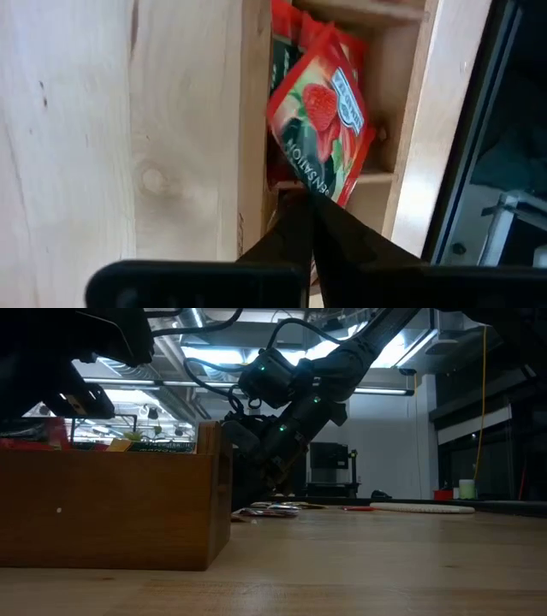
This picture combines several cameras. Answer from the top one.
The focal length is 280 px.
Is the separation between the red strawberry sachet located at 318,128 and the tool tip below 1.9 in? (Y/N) Y
